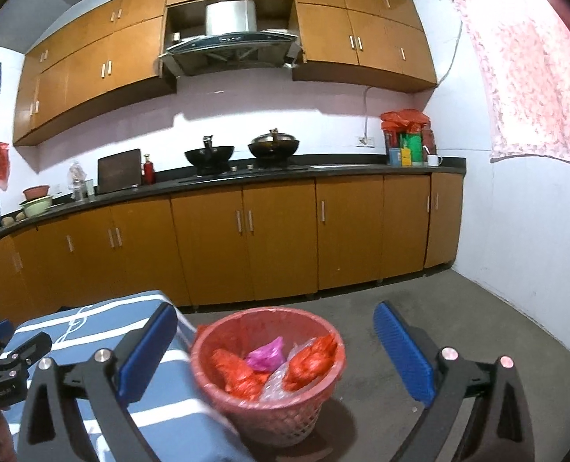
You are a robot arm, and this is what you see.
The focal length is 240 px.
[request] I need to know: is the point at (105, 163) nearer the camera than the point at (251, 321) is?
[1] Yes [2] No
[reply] 2
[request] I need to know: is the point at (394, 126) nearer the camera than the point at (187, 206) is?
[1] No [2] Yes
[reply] 1
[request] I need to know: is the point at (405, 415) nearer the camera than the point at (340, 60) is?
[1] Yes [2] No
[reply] 1
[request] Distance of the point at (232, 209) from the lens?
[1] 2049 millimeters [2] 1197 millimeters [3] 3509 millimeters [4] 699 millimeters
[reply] 2
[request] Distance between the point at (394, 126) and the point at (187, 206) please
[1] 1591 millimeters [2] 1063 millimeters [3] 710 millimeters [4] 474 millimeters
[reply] 1
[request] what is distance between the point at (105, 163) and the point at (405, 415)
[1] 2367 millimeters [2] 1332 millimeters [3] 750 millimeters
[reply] 1
